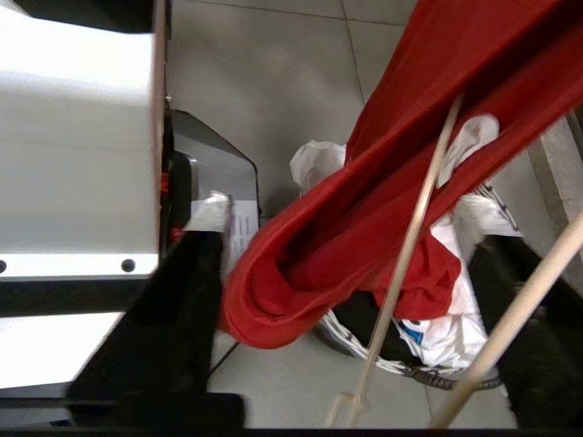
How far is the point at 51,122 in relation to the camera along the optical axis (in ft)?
0.593

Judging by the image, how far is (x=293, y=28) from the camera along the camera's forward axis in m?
1.083

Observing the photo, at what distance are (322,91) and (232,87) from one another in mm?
232

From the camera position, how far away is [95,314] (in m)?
0.327

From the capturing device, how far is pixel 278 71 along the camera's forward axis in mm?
1016

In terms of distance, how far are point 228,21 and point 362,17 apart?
0.404m

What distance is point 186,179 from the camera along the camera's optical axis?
60.9 centimetres

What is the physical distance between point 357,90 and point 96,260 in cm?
87.7

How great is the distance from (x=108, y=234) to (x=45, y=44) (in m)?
0.170

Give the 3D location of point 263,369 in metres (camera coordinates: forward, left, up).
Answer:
(0.768, 0.052, -0.296)

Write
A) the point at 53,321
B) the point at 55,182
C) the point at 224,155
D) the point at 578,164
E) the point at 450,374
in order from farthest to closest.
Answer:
the point at 578,164 > the point at 224,155 > the point at 450,374 > the point at 53,321 > the point at 55,182

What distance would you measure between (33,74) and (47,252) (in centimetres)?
21.0

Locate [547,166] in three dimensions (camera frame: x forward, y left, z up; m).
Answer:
(0.772, -0.527, 0.107)

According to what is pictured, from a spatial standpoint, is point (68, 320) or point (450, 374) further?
point (450, 374)

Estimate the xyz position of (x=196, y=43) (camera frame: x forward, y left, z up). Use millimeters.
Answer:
(998, 236, 439)

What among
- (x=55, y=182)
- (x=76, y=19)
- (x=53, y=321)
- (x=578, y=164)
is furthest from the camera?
(x=578, y=164)

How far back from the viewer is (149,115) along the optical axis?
17.8cm

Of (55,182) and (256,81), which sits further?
(256,81)

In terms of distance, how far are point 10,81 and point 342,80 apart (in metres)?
0.979

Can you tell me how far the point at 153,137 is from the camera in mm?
198

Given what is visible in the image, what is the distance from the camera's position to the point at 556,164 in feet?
2.517

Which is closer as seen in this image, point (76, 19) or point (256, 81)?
point (76, 19)

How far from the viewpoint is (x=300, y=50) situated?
1061mm
